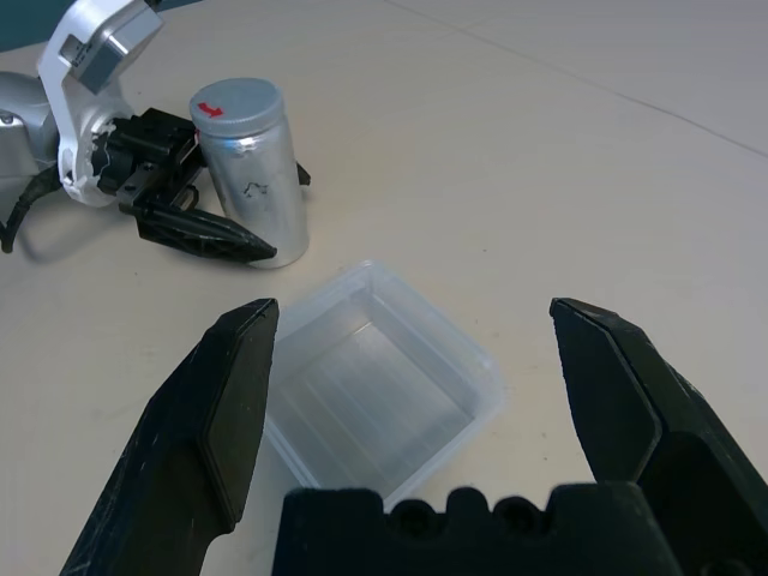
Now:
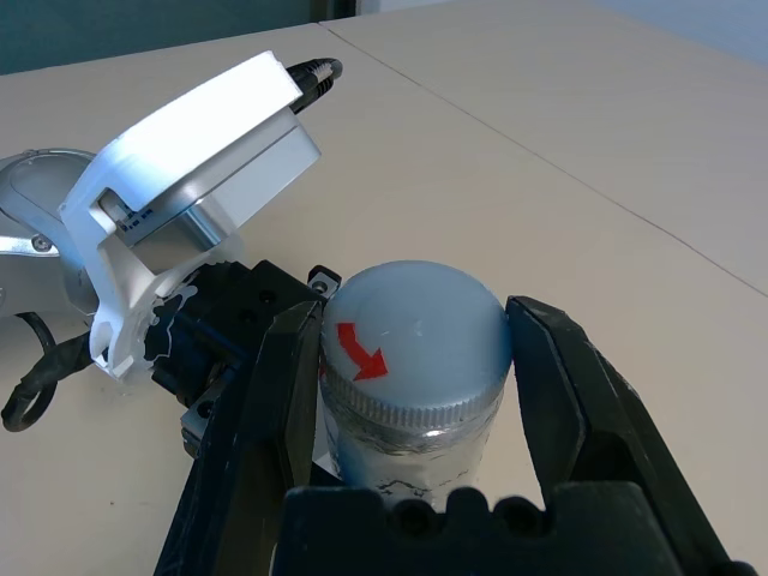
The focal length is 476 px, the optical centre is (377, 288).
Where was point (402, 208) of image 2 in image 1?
[407, 115]
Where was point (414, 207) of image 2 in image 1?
[419, 113]
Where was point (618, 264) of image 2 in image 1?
[620, 142]
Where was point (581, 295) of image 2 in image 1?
[581, 169]
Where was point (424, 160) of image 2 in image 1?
[428, 75]
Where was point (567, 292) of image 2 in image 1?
[567, 167]
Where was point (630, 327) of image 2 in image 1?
[630, 190]
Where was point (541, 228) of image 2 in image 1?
[543, 119]
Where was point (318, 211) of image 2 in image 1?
[329, 124]
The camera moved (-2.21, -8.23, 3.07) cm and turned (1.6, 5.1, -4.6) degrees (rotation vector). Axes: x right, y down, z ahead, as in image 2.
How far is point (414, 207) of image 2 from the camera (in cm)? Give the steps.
In image 1: (419, 113)
Lens distortion: small
With the camera's turn undone = (419, 113) rotated by (-1.6, -5.1, 4.6) degrees = (390, 131)
Disparity in y = 131 − 207 = -76 px
Pixels from centre = 131 − 288 = -157 px
Depth = (focal length × move down − pixels from centre × move ahead) ÷ disparity = (476 × (-8.23) − (-157) × 3.07) ÷ (-76) = (-3917.48 − (-481.99)) ÷ (-76) = -3435.49 ÷ (-76) = 45.2 cm
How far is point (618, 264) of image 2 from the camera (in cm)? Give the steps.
In image 1: (620, 142)
Lens distortion: small
With the camera's turn undone = (620, 142) rotated by (-1.6, -5.1, 4.6) degrees = (577, 179)
Disparity in y = 179 − 264 = -85 px
Pixels from centre = 179 − 288 = -109 px
Depth = (focal length × move down − pixels from centre × move ahead) ÷ disparity = (476 × (-8.23) − (-109) × 3.07) ÷ (-85) = (-3917.48 − (-334.63)) ÷ (-85) = -3582.85 ÷ (-85) = 42.2 cm
